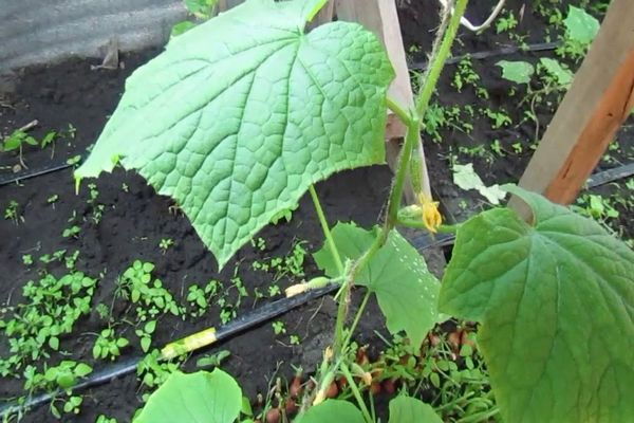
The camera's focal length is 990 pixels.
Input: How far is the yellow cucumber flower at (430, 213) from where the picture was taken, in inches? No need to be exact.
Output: Around 32 inches.
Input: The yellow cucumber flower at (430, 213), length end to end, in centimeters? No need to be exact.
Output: It comes to about 3 centimeters.
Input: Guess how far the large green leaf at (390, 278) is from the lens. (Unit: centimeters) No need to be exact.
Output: Approximately 104 centimeters.
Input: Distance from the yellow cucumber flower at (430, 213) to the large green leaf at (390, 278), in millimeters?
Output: I'd say 231 millimeters.
